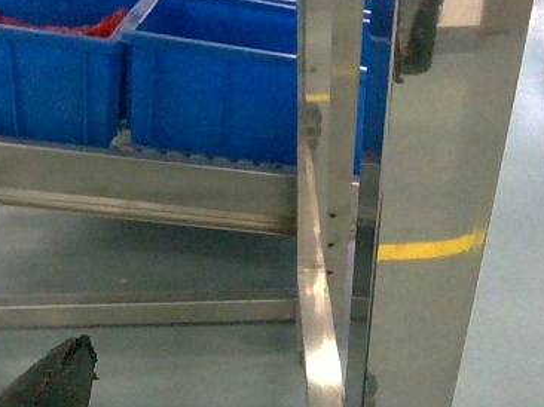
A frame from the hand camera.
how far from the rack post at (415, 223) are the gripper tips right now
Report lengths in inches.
3.9 inches
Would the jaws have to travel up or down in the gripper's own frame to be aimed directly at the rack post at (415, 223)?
down
